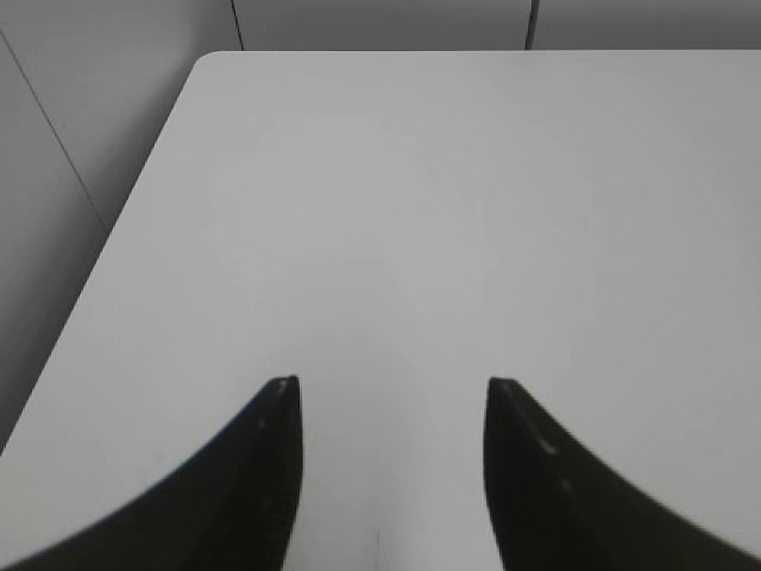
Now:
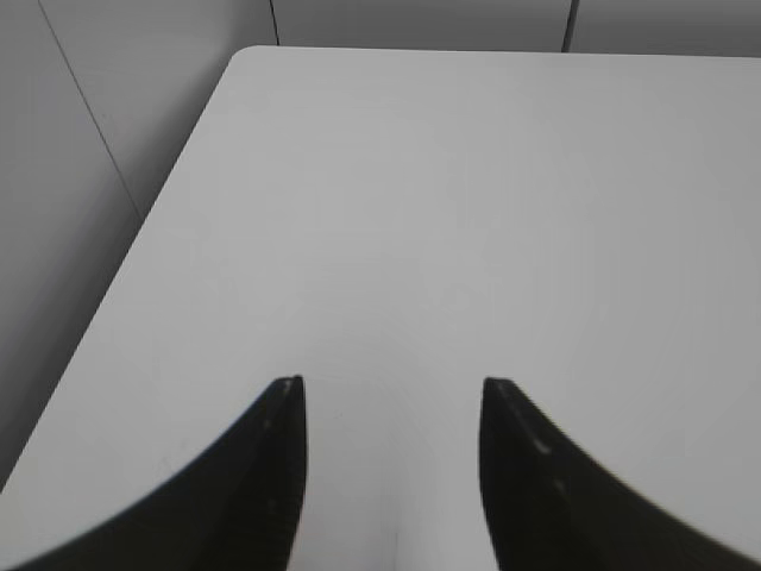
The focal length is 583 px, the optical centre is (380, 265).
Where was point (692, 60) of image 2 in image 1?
[652, 53]
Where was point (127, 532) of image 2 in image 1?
on the gripper
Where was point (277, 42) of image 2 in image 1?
[242, 47]
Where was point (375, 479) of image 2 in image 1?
[358, 483]
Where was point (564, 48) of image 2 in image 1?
[527, 45]
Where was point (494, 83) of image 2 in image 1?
[460, 82]
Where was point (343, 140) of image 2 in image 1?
[312, 143]
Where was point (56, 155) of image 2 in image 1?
[15, 167]
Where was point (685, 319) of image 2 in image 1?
[658, 307]
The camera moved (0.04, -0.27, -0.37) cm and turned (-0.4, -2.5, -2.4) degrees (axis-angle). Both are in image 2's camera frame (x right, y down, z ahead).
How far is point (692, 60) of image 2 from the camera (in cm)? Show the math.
In image 1: (652, 53)
Lens distortion: small
With the camera's turn undone = (652, 53) rotated by (0.4, 2.5, 2.4) degrees = (693, 56)
Disparity in y = 56 − 60 = -4 px, too small to triangulate
Depth by eye ≈ 63.2 cm
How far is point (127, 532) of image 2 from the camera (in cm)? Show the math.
In image 1: it moves with the camera, so can't triangulate
Depth by eye ≈ 6.8 cm
